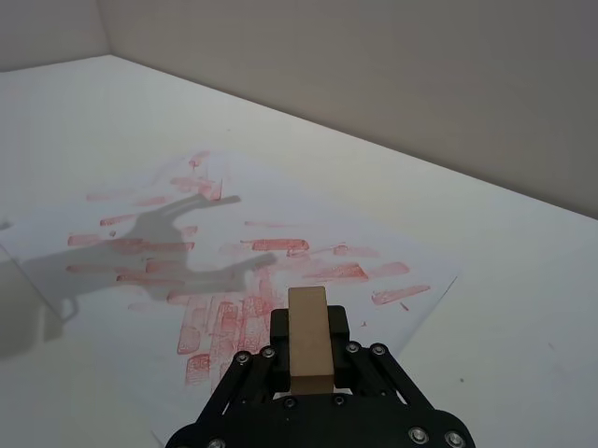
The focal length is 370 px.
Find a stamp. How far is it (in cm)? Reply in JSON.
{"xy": [309, 360], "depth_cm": 14.2}
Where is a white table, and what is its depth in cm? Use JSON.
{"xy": [523, 280], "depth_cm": 26.4}
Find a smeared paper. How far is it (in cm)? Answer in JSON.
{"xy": [309, 214], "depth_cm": 31.9}
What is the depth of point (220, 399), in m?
0.12
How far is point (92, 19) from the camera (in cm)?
69.2
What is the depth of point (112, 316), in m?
0.23
